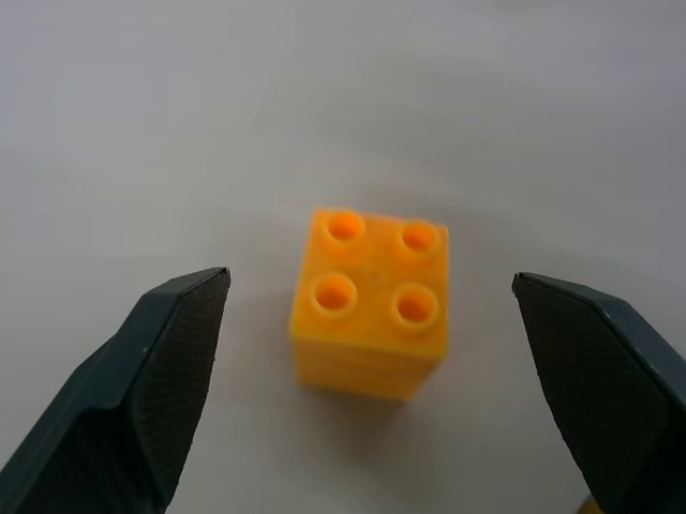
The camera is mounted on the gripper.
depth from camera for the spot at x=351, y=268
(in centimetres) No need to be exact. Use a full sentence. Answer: The spot at x=351, y=268 appears at a camera distance of 9 cm.
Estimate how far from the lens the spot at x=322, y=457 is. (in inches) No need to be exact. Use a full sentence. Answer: The range from the camera to the spot at x=322, y=457 is 4 in.
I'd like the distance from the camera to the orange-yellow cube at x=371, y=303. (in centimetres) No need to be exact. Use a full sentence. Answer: The orange-yellow cube at x=371, y=303 has a depth from the camera of 9 cm.
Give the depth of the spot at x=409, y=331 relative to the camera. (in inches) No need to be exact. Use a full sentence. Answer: In camera coordinates, the spot at x=409, y=331 has a depth of 3 in.
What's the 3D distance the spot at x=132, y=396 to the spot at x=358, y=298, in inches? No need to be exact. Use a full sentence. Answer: The distance separating the spot at x=132, y=396 and the spot at x=358, y=298 is roughly 2 in.
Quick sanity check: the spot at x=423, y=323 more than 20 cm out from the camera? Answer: nope
